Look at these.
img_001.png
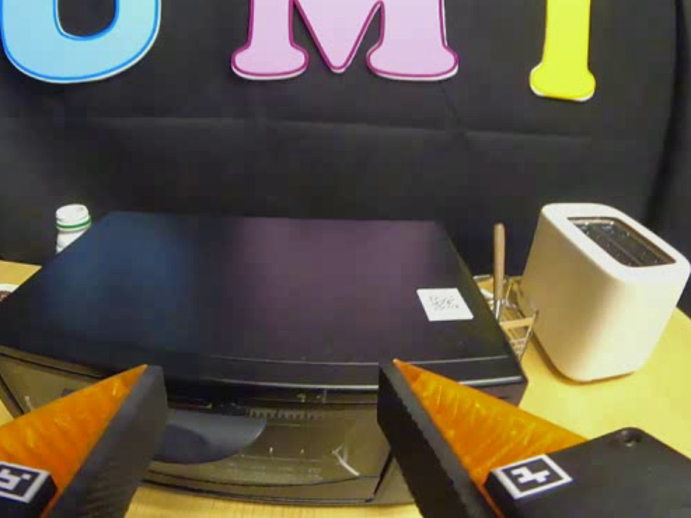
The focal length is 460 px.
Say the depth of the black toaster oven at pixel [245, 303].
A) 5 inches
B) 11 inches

B

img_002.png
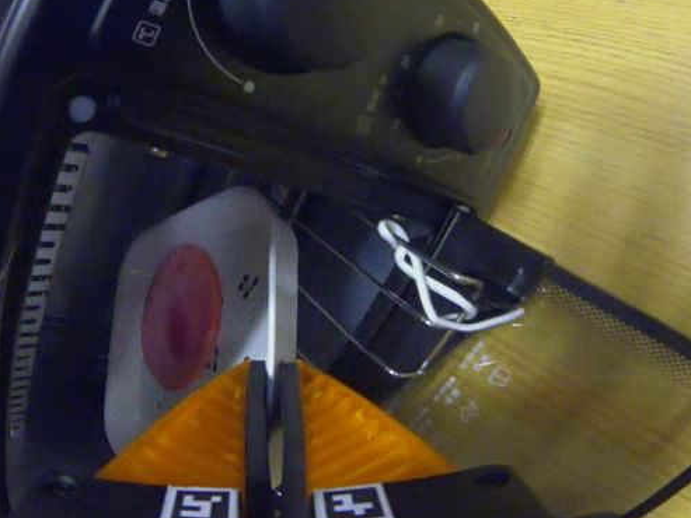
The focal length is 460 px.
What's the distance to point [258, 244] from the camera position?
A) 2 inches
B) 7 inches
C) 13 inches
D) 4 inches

B

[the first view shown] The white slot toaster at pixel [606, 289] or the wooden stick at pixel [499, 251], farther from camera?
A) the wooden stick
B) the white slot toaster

A

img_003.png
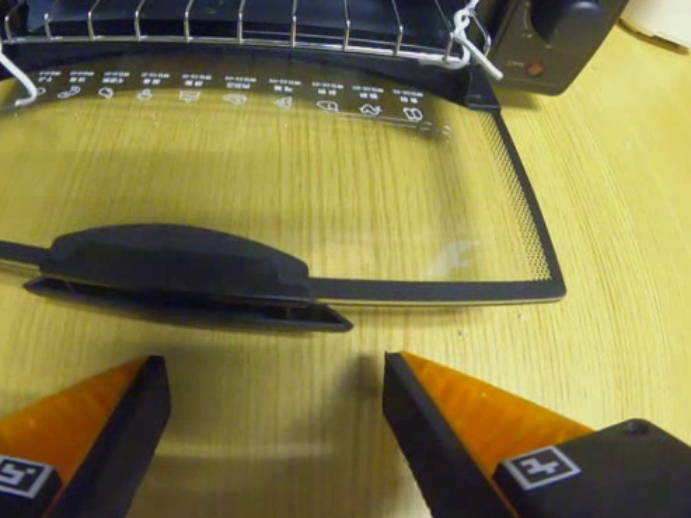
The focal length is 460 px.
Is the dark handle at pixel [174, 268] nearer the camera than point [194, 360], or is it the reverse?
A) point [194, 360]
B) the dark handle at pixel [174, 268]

B

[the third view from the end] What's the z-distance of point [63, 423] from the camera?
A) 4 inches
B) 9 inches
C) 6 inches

A

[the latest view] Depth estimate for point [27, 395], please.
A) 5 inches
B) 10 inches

A

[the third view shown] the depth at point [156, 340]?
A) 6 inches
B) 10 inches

A

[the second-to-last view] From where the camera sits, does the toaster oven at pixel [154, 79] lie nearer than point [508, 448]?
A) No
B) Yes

B

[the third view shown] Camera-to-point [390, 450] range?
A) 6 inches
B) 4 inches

A

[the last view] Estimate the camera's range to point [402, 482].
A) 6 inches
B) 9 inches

A

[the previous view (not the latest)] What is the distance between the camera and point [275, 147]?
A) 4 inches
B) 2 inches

A

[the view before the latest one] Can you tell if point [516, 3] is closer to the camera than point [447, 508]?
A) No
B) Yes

A

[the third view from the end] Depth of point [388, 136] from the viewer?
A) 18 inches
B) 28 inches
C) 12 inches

B

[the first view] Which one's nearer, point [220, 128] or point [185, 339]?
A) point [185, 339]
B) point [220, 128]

A

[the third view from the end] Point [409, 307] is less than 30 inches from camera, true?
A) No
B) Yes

B

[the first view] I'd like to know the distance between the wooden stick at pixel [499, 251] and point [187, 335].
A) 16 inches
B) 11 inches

A

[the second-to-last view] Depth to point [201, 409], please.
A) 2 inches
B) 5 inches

B

